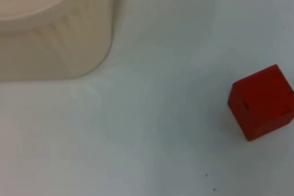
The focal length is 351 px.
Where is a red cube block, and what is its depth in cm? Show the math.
Pixel: (263, 102)
Edge pixels: (233, 116), (291, 87)
Size in the image = sqrt((291 - 233)^2 + (116 - 87)^2) = 65 px
Real size: about 6.7 cm
Depth = focal length * real size / size in the image = 351 * 6.7 / 65 = 36.2 cm
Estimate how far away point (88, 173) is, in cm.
37.0
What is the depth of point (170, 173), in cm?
36.9
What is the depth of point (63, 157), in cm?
37.6
